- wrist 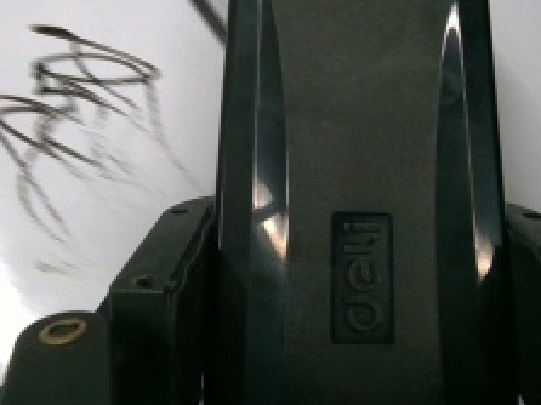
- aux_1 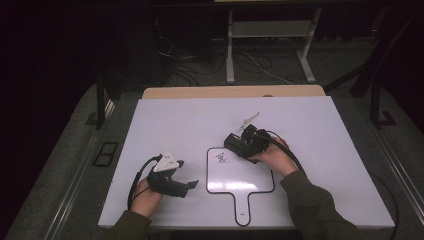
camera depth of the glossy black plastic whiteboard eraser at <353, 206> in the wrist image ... 7.7 cm
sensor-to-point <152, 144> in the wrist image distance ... 12.3 cm
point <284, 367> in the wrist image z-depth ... 7.2 cm
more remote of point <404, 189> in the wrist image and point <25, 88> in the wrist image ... point <25, 88> in the wrist image
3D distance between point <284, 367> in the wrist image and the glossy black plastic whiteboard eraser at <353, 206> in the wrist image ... 2.4 cm
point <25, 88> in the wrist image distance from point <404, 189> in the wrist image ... 9.7 cm
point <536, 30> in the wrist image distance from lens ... 13.3 cm
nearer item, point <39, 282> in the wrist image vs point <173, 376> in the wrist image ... point <173, 376> in the wrist image
